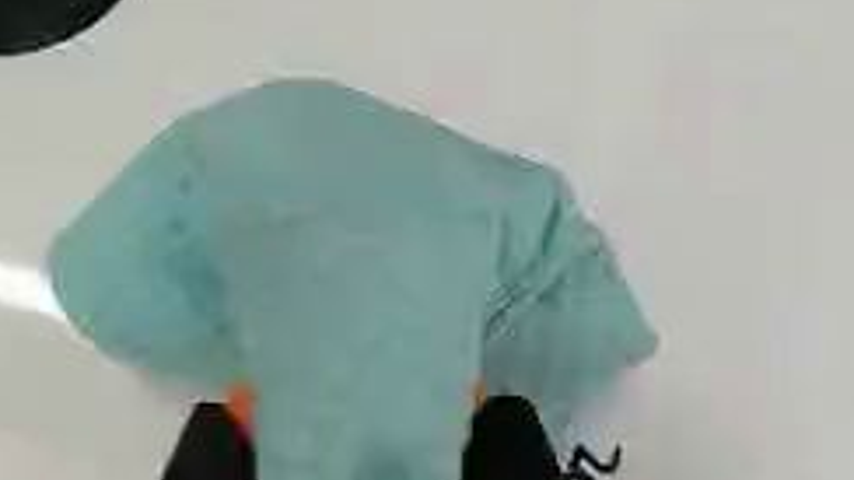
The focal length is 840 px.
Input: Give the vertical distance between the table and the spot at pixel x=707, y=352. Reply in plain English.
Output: Measured up from the table, the spot at pixel x=707, y=352 is at 0.0 centimeters.
